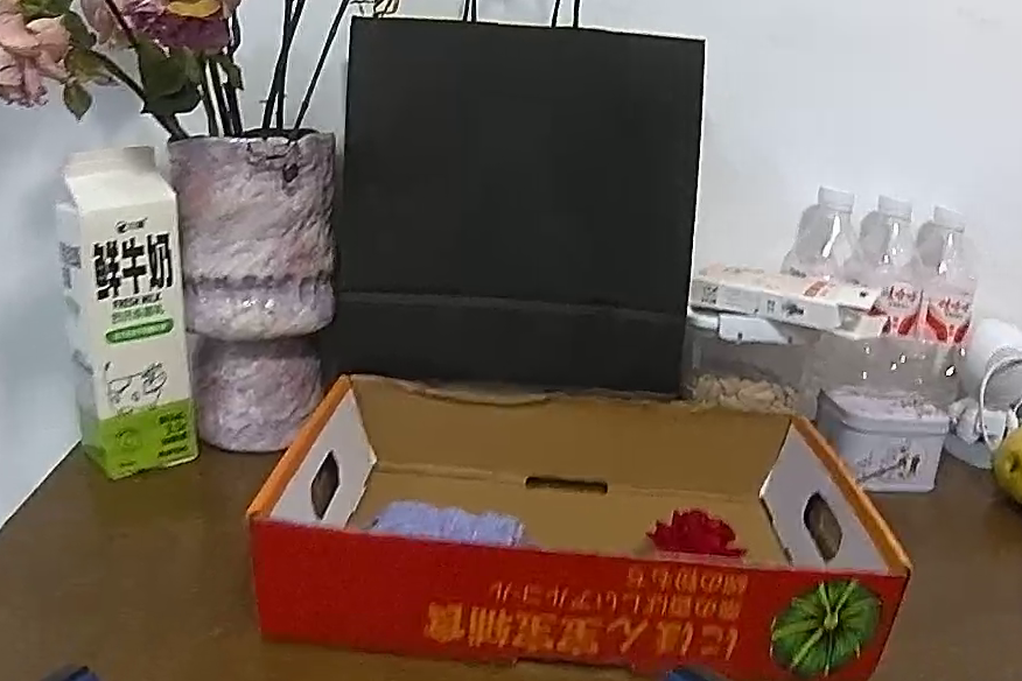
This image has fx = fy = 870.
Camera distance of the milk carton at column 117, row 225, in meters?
0.556 meters
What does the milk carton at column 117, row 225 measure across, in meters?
0.081 meters
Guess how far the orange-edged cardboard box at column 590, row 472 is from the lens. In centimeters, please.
60.8 centimeters
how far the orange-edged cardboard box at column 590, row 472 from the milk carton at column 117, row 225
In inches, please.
14.6 inches
